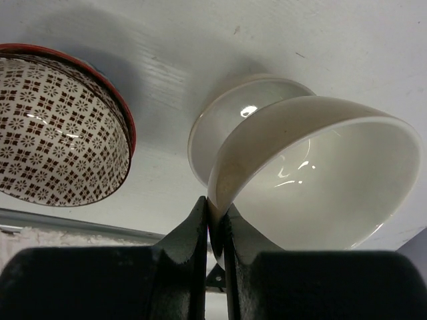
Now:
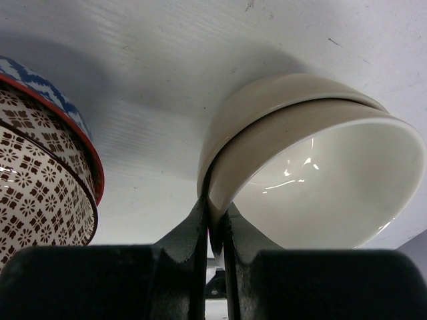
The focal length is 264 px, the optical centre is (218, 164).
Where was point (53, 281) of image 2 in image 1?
on the gripper
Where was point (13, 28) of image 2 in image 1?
[87, 46]
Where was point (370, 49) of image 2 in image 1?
[330, 60]
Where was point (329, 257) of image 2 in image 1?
on the gripper
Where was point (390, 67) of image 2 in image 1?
[349, 75]
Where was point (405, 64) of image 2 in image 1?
[361, 72]
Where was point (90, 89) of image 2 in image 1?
[129, 86]
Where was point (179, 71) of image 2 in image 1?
[189, 75]
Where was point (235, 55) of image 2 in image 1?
[228, 64]
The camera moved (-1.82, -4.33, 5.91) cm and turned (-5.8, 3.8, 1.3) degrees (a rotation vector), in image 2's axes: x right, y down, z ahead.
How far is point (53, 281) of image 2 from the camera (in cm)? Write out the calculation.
In image 1: it moves with the camera, so can't triangulate
Estimated depth ≈ 3.1 cm
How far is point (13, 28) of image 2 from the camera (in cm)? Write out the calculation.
In image 1: (87, 46)
Lens distortion: small
Without the rotation = (87, 46) rotated by (5.8, -3.8, -1.3) degrees = (53, 11)
Parallax in x = 53 − 13 = 40 px
Pixels from centre = 53 − 218 = -165 px
Depth = (focal length × move right − pixels from centre × move ahead) / parallax = (264 × (-1.82) − (-165) × 5.91) / 40 = (-480.48 − (-975.15)) / 40 = 494.67 / 40 = 12.4 cm
